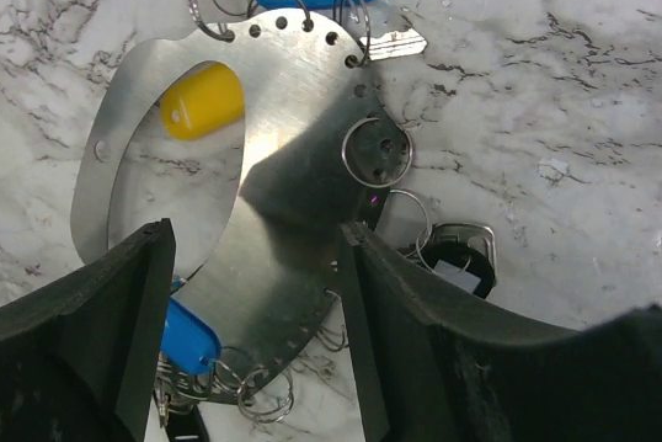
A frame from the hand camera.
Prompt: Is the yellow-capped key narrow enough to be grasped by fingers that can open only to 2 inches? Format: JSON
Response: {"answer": true}

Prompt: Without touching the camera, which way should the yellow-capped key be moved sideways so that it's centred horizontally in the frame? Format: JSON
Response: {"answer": "right"}

